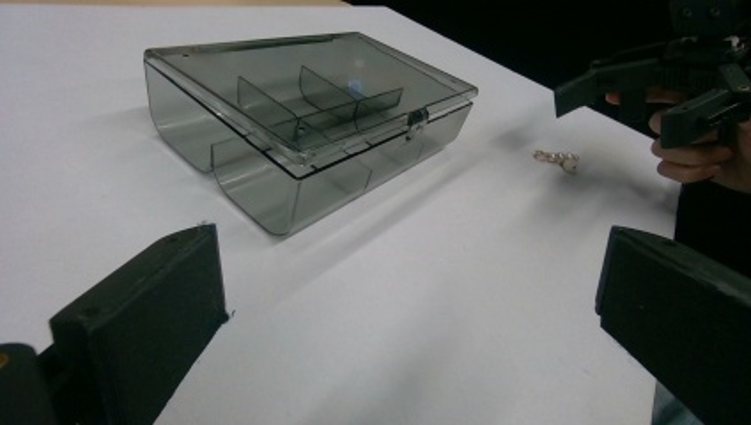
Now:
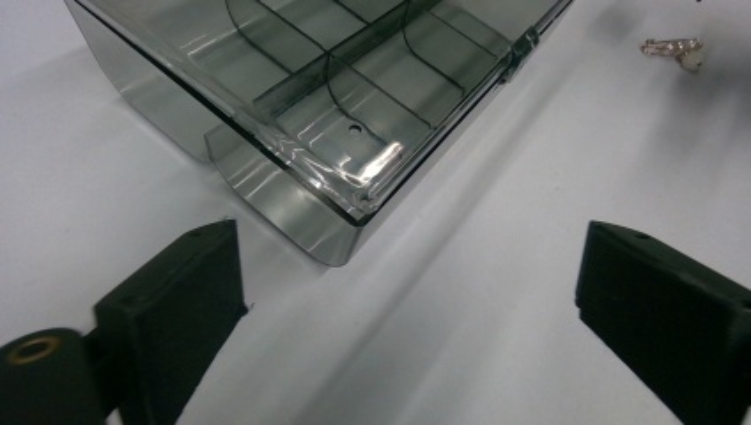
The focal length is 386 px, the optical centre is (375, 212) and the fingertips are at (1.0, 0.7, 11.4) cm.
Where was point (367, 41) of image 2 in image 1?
[329, 121]
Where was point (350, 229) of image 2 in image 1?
[293, 183]
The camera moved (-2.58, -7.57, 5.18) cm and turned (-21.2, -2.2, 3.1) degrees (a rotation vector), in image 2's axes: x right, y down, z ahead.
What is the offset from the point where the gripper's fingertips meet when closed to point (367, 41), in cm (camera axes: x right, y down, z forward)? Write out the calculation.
In image 1: (329, 121)
Lens distortion: small
Without the rotation = (329, 121) rotated by (21.2, 2.2, -3.1) degrees = (327, -49)
Shift in y = -49 − 41 = -90 px
Pixels from centre = -49 − 212 = -261 px
Depth = (focal length × move down − pixels from centre × move ahead) / shift = (386 × (-7.57) − (-261) × 5.18) / (-90) = (-2922.02 − (-1351.98)) / (-90) = -1570.04 / (-90) = 17.4 cm
Right of the camera = (x − centre x) × depth / focal length = (367 − 375) × 17.4 / 386 = -0.4 cm
Down from the camera = (y − centre y) × depth / focal length = (41 − 212) × 17.4 / 386 = -7.7 cm
Offset = (right, down, depth) − fingertips = (-0.4, -7.7, 17.4) − (1.0, 0.7, 11.4) = (-1.4, -8.4, 6.0) cm
Would the fingertips close on that exact spot? no
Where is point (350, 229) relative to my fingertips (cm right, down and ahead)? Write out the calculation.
In image 1: (293, 183)
Lens distortion: small
Without the rotation = (293, 183) rotated by (21.2, 2.2, -3.1) degrees = (295, 34)
Shift in y = 34 − 229 = -195 px
Pixels from centre = 34 − 212 = -178 px
Depth = (focal length × move down − pixels from centre × move ahead) / shift = (386 × (-7.57) − (-178) × 5.18) / (-195) = (-2922.02 − (-922.04)) / (-195) = -1999.98 / (-195) = 10.3 cm
Right of the camera = (x − centre x) × depth / focal length = (350 − 375) × 10.3 / 386 = -0.7 cm
Down from the camera = (y − centre y) × depth / focal length = (229 − 212) × 10.3 / 386 = 0.5 cm
Offset = (right, down, depth) − fingertips = (-0.7, 0.5, 10.3) − (1.0, 0.7, 11.4) = (-1.7, -0.2, -1.1) cm
Would the fingertips close on that exact spot? yes
